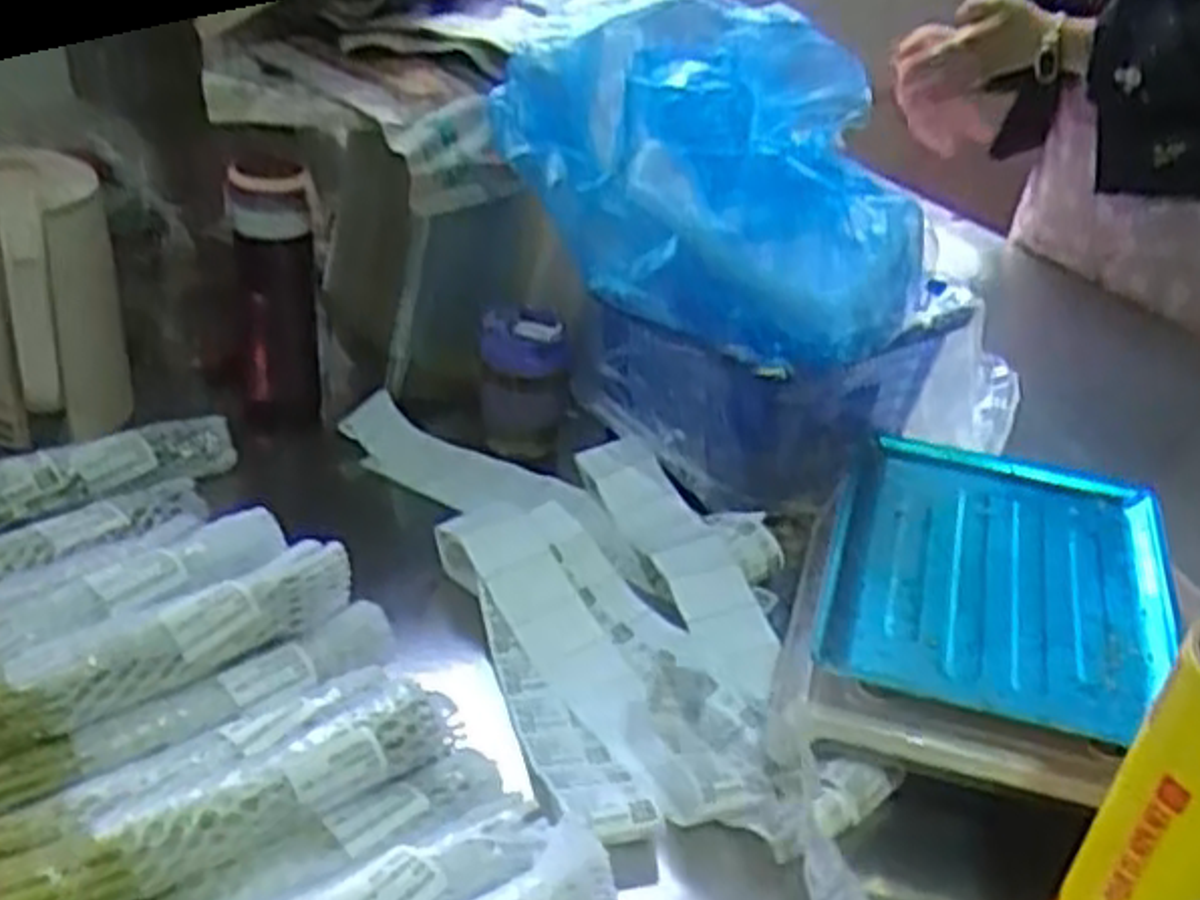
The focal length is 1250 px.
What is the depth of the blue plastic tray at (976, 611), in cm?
89.5
